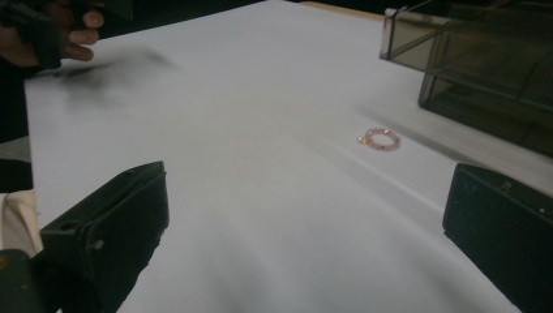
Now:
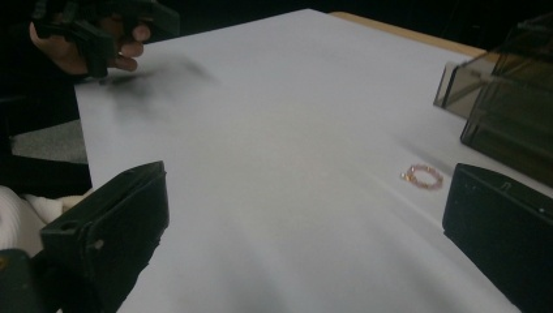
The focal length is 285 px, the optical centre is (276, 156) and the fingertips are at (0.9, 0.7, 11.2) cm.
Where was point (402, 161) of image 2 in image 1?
[359, 126]
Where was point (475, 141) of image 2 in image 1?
[433, 104]
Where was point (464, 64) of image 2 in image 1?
[405, 13]
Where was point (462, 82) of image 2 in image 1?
[405, 37]
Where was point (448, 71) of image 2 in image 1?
[387, 20]
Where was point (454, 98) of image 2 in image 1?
[399, 51]
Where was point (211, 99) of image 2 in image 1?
[170, 84]
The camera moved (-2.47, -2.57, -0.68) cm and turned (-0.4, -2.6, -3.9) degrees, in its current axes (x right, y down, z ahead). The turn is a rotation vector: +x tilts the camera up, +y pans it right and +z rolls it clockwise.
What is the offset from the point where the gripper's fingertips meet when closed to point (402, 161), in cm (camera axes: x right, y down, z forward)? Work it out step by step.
Match in image 1: (359, 126)
Lens distortion: small
Without the rotation = (359, 126) rotated by (0.4, 2.6, 3.9) degrees = (375, 130)
Disparity in y = 130 − 161 = -31 px
Pixels from centre = 130 − 156 = -26 px
Depth = (focal length × move down − pixels from centre × move ahead) / disparity = (285 × (-2.57) − (-26) × (-0.68)) / (-31) = (-732.45 − 17.68) / (-31) = -750.13 / (-31) = 24.2 cm
Right of the camera = (x − centre x) × depth / focal length = (402 − 276) × 24.2 / 285 = 10.7 cm
Down from the camera = (y − centre y) × depth / focal length = (161 − 156) × 24.2 / 285 = 0.4 cm
Offset = (right, down, depth) − fingertips = (10.7, 0.4, 24.2) − (0.9, 0.7, 11.2) = (9.8, -0.3, 13.0) cm
Would closing now pinch that exact spot? no
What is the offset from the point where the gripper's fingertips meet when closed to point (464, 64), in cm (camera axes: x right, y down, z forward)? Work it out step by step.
Match in image 1: (405, 13)
Lens distortion: small
Without the rotation = (405, 13) rotated by (0.4, 2.6, 3.9) degrees = (431, 17)
Disparity in y = 17 − 64 = -47 px
Pixels from centre = 17 − 156 = -139 px
Depth = (focal length × move down − pixels from centre × move ahead) / disparity = (285 × (-2.57) − (-139) × (-0.68)) / (-47) = (-732.45 − 94.52) / (-47) = -826.97 / (-47) = 17.6 cm
Right of the camera ≈ 11.8 cm
Down from the camera ≈ -5.7 cm
Offset = (right, down, depth) − fingertips = (11.8, -5.7, 17.6) − (0.9, 0.7, 11.2) = (10.9, -6.4, 6.4) cm
Would closing now pinch that exact spot? no
